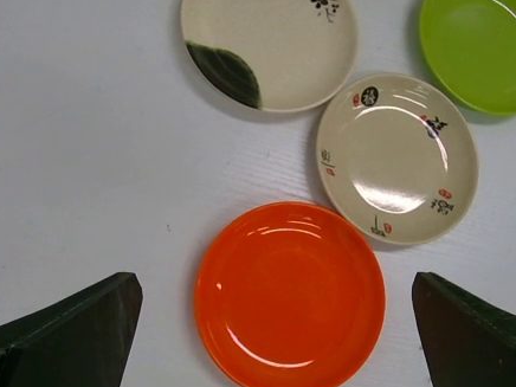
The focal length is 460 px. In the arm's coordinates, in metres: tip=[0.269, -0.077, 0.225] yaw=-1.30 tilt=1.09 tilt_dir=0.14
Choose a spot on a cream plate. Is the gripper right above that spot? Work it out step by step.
Cream plate: pixel (269, 24)
Where the gripper would land: (218, 302)
Error right in the image ~ 0.037 m
Error up in the image ~ 0.234 m
Image right, in the arm's axes = (cos(yaw), sin(yaw)) = (cos(-1.30), sin(-1.30)) = (0.267, -0.964)
Image up, in the arm's axes = (-sin(yaw), cos(yaw)) = (0.964, 0.267)
Move = error right * image right + error up * image up = 0.037 * (0.267, -0.964) + 0.234 * (0.964, 0.267) = (0.235, 0.027) m
New position = tip + move = (0.269, -0.077) + (0.235, 0.027) = (0.504, -0.050) m
Distance to move = sqrt(0.235**2 + 0.027**2) = 0.237 m
Lined up (within 0.02 m)? 0.237 >= 0.02, so no
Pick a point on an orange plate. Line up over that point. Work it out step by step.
Orange plate: pixel (290, 298)
Where the gripper would land: (218, 302)
Error right in the image ~ 0.056 m
Error up in the image ~ 0.002 m
Image right, in the arm's axes = (cos(yaw), sin(yaw)) = (cos(-1.30), sin(-1.30)) = (0.267, -0.964)
Image up, in the arm's axes = (-sin(yaw), cos(yaw)) = (0.964, 0.267)
Move = error right * image right + error up * image up = 0.056 * (0.267, -0.964) + 0.002 * (0.964, 0.267) = (0.017, -0.053) m
New position = tip + move = (0.269, -0.077) + (0.017, -0.053) = (0.286, -0.130) m
Distance to move = sqrt(0.017**2 + (-0.053)**2) = 0.056 m
Lined up before the move (within 0.02 m)? 0.056 >= 0.02, so no
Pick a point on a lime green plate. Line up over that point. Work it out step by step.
Lime green plate: pixel (487, 34)
Where the gripper would land: (218, 302)
Error right in the image ~ 0.250 m
Error up in the image ~ 0.253 m
Image right, in the arm's axes = (cos(yaw), sin(yaw)) = (cos(-1.30), sin(-1.30)) = (0.267, -0.964)
Image up, in the arm's axes = (-sin(yaw), cos(yaw)) = (0.964, 0.267)
Move = error right * image right + error up * image up = 0.250 * (0.267, -0.964) + 0.253 * (0.964, 0.267) = (0.311, -0.173) m
New position = tip + move = (0.269, -0.077) + (0.311, -0.173) = (0.580, -0.250) m
Distance to move = sqrt(0.311**2 + (-0.173)**2) = 0.356 m
Lined up before the move (within 0.02 m)? 0.356 >= 0.02, so no
